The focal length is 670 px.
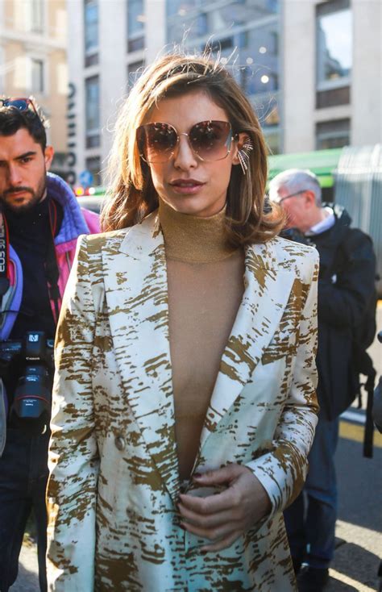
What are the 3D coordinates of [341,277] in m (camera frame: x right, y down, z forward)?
(0.76, -0.09, 3.40)

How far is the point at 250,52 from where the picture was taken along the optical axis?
20359mm

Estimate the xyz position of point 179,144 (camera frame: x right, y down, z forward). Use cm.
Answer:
(-3, -37, 164)

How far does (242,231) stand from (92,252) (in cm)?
41

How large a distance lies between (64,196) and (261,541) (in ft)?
5.02

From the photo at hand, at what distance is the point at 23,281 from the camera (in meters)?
2.40

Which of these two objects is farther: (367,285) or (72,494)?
(367,285)

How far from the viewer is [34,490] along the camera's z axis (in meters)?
2.32

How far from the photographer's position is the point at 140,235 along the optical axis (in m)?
1.74

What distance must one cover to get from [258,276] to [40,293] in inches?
40.1

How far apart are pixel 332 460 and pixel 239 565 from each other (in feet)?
6.29

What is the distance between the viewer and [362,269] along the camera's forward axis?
3350 mm

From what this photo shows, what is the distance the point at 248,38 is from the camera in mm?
20438

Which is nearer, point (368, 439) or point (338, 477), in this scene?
point (368, 439)

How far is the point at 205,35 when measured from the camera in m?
22.0

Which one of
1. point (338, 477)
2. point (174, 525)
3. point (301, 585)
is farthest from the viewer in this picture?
point (338, 477)

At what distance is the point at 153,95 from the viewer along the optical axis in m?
1.66

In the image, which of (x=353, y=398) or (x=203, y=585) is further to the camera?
(x=353, y=398)

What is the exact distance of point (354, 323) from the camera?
3.34m

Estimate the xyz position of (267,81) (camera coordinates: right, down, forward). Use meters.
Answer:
(2.28, -6.33, 19.88)

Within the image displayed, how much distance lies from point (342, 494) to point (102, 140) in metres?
23.9

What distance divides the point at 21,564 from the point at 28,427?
152cm

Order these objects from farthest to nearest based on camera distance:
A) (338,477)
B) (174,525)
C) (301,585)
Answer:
(338,477) > (301,585) > (174,525)
